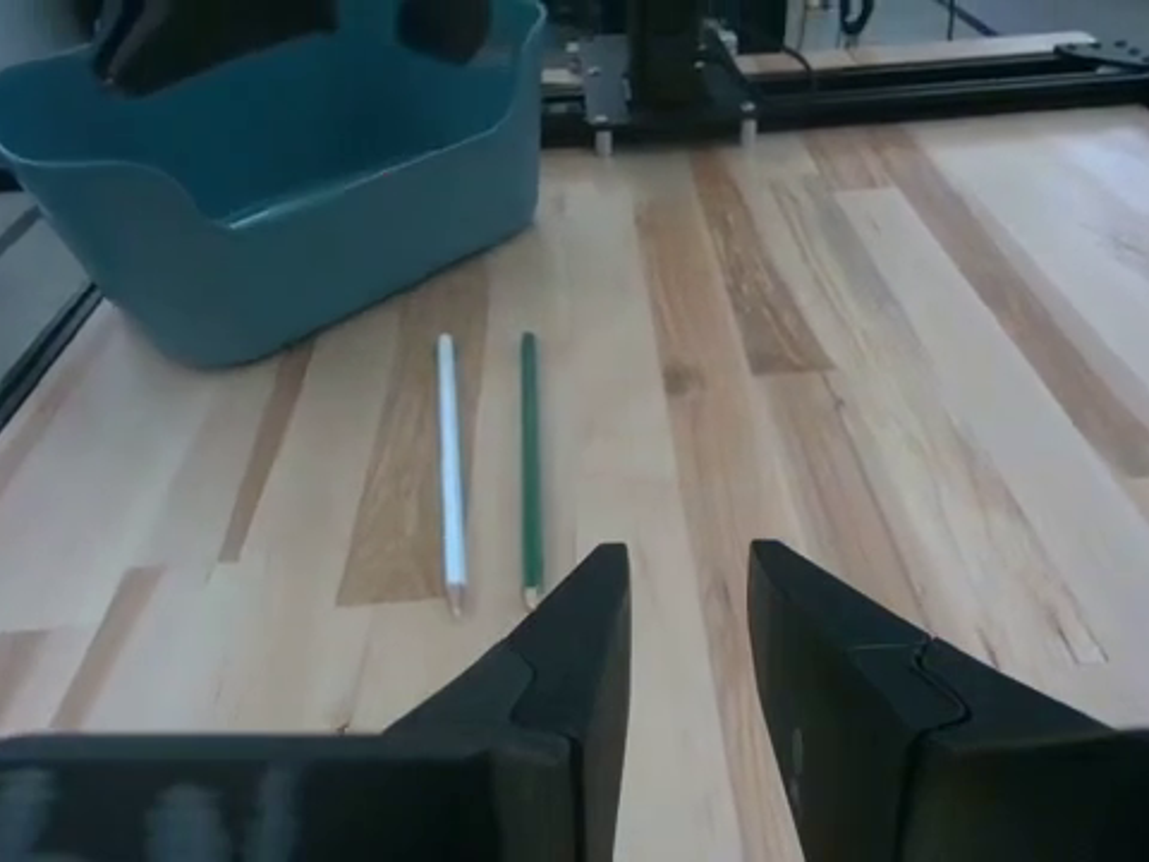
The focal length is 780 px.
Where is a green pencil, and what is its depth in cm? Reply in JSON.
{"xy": [530, 338], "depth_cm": 40.2}
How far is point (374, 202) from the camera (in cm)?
39.0
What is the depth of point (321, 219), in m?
0.373
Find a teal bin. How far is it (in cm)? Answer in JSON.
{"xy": [259, 195], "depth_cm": 51.7}
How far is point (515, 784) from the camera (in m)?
0.040
